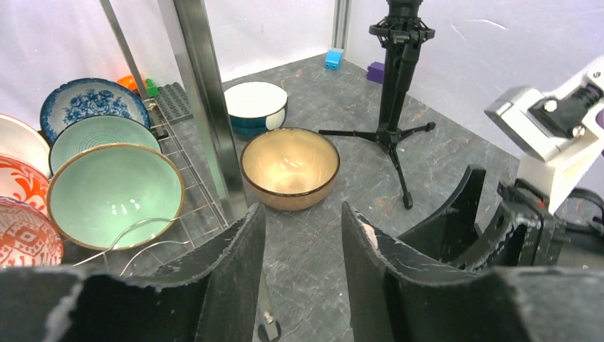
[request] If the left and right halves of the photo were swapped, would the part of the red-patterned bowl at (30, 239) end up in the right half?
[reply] yes
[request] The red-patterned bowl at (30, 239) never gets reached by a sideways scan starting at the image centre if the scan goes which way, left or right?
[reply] right
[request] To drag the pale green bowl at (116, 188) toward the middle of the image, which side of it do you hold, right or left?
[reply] right
